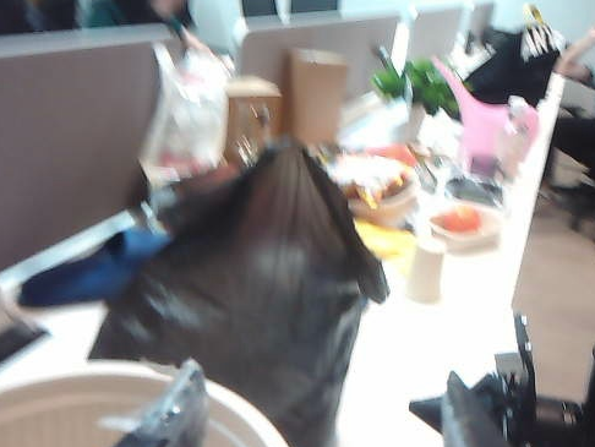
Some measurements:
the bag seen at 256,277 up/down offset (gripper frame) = 9.3 inches down
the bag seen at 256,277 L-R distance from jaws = 3.8 inches to the left
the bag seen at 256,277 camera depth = 19.0 inches
